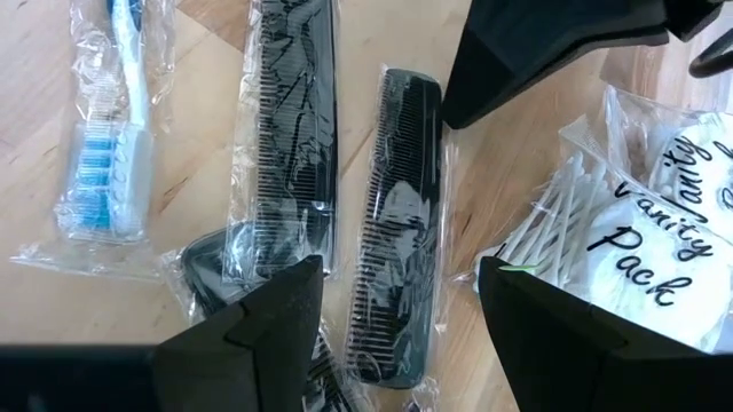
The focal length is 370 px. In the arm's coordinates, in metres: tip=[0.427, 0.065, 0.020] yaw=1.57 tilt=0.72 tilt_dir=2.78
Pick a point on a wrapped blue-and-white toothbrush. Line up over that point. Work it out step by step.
Wrapped blue-and-white toothbrush: at (116, 150)
Where the gripper would land: (369, 281)
Offset right in the image ≈ -0.088 m
Offset up in the image ≈ 0.037 m
Image right, in the arm's axes = (cos(yaw), sin(yaw)) = (cos(1.57), sin(1.57)) = (0.001, 1.000)
Image up, in the arm's axes = (-sin(yaw), cos(yaw)) = (-1.000, 0.001)
Move = offset right · image right + offset up · image up = -0.088 · (0.001, 1.000) + 0.037 · (-1.000, 0.001) = (-0.037, -0.088) m
Goal = tip + move = (0.427, 0.065) + (-0.037, -0.088) = (0.390, -0.023) m
Distance to move = √((-0.037)² + (-0.088)²) = 0.095 m
Lined up before the move (within 0.02 m)? 0.095 ≥ 0.02, so no
